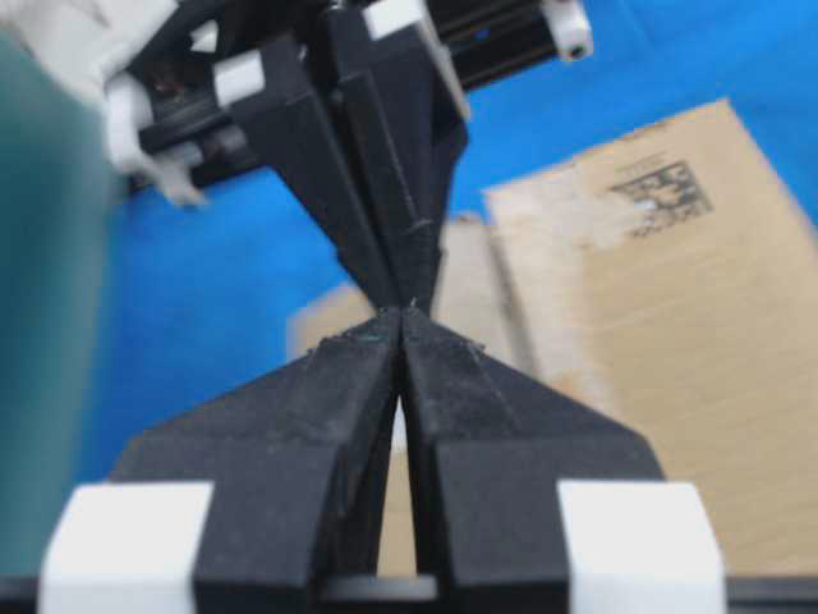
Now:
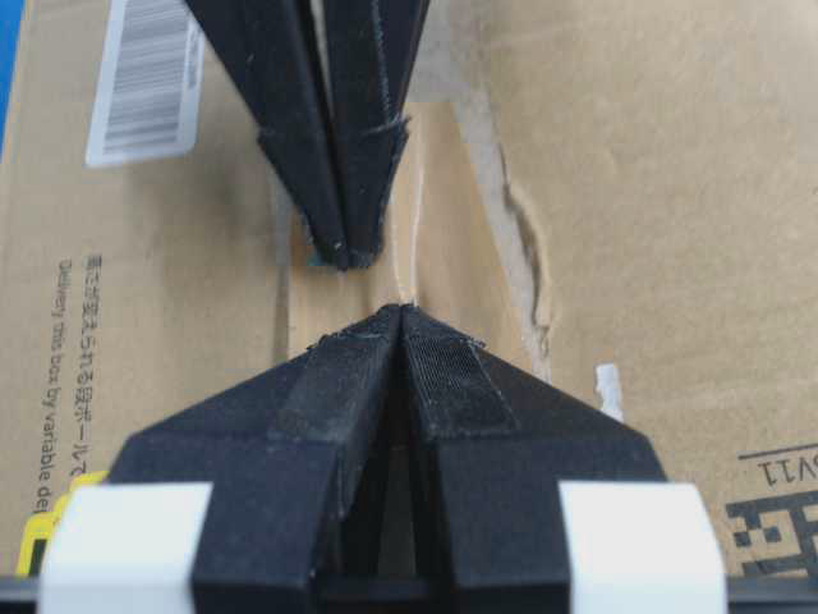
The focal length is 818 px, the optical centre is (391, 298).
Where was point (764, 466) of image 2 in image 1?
out of view
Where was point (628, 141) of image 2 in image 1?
[707, 398]
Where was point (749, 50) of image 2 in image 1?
[777, 322]
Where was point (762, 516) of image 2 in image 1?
out of view
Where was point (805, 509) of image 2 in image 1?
out of view
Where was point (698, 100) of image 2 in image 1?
[749, 362]
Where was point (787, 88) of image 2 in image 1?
[808, 343]
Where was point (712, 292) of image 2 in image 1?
[783, 491]
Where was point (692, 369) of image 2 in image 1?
[779, 545]
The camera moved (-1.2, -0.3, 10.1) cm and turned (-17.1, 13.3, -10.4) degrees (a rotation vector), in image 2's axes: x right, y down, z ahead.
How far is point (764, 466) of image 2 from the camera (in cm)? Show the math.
In image 1: out of view, so can't triangulate
Estimated depth ≈ 14.0 cm
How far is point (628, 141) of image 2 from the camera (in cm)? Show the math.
In image 1: (707, 398)
Lens distortion: small
With the camera's turn undone = (707, 398) rotated by (17.1, -13.3, 10.4) degrees = (503, 189)
Shift in x = 503 - 628 = -125 px
Pixels from centre = 503 - 391 = 112 px
Depth = (focal length · move right - pixels from centre · move ahead) / shift = (818 · (-1.2) - 112 · 10.1) / (-125) = (-981.6 - 1131.2) / (-125) = -2112.8 / (-125) = 16.9 cm
